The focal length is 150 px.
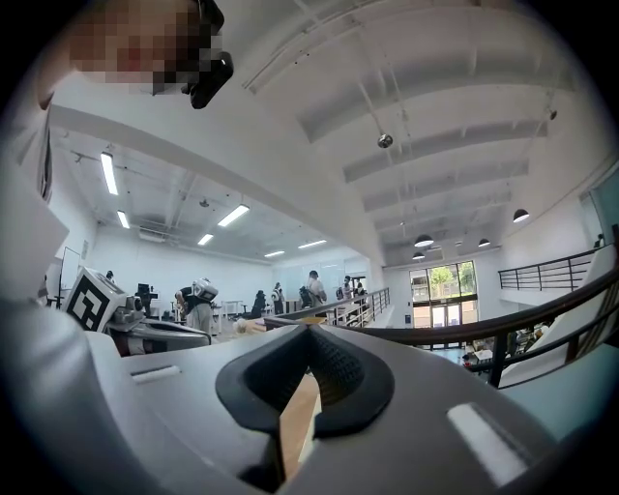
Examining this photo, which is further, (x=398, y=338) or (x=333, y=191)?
(x=333, y=191)

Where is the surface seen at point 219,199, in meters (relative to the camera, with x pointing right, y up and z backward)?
(-2.466, 1.365, -3.494)

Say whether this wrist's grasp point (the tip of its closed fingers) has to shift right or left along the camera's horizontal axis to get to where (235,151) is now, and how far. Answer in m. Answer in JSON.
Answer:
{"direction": "left", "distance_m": 0.636}

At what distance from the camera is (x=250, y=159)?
1.170m

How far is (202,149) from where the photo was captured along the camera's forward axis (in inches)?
32.27

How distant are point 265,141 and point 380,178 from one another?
2918mm

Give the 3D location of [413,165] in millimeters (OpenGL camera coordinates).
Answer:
(2349, 1904, -2632)

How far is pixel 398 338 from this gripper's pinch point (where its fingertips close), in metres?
0.750

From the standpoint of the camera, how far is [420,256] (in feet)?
16.374

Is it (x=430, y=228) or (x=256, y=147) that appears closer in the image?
(x=256, y=147)

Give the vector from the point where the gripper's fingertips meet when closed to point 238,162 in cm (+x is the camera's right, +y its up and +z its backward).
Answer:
(-60.4, 79.8, -96.6)

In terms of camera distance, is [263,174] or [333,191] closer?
[263,174]

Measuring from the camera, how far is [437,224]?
4674mm

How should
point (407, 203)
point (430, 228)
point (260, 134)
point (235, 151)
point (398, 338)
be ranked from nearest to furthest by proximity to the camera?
point (398, 338) → point (235, 151) → point (260, 134) → point (407, 203) → point (430, 228)

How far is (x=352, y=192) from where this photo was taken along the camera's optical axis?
3.498m

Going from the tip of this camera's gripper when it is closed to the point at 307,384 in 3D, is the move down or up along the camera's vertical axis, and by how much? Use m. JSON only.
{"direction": "down", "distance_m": 0.638}

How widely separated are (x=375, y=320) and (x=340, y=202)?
12.200ft

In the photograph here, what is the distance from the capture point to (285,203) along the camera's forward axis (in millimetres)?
1556

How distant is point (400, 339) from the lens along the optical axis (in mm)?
574

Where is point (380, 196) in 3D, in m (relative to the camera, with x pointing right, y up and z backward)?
(2.098, 1.572, -3.944)

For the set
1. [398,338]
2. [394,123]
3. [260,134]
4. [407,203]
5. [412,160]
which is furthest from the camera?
[407,203]

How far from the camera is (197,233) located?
4.889 metres

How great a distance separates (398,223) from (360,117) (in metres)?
4.084

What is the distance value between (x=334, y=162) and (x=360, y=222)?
1.679 meters

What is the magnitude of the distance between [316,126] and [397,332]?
273.6 cm

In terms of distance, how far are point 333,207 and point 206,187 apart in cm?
300.8

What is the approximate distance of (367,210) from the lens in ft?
13.689
